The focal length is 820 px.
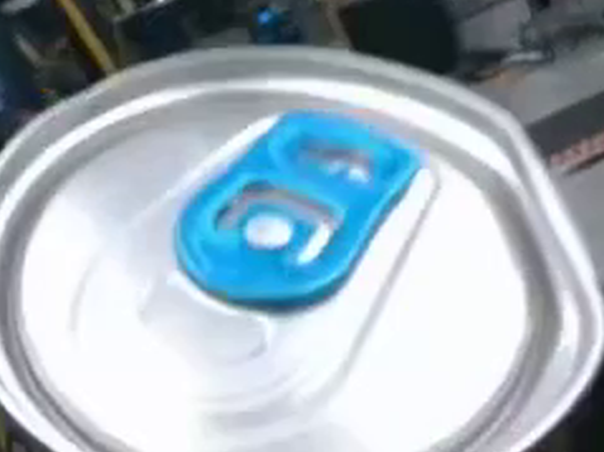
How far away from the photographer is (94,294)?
10.0 cm

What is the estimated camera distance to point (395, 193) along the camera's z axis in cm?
10.9

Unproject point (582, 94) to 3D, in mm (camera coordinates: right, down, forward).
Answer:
(1202, -580, 3749)

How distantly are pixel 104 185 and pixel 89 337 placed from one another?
0.075 ft

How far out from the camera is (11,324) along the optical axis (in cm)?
9.6

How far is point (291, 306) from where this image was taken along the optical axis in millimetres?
99

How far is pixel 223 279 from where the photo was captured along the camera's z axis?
0.100 m

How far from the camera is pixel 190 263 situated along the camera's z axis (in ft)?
0.333

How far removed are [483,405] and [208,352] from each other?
31 millimetres

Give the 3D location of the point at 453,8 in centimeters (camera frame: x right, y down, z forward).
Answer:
(86.3, -127.2, 488.0)

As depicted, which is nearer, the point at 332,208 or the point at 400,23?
the point at 332,208

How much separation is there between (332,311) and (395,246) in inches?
0.49

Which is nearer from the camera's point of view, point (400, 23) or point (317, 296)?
point (317, 296)

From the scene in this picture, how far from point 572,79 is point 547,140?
69.8 centimetres

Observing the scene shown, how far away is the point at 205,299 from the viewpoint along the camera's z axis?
0.100 m

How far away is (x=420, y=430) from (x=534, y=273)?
2.6 cm

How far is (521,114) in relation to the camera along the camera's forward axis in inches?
148.70

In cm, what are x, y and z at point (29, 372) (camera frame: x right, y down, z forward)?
(-3.2, 1.7, 9.3)

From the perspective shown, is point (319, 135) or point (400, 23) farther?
point (400, 23)

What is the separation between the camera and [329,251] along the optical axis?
0.103m
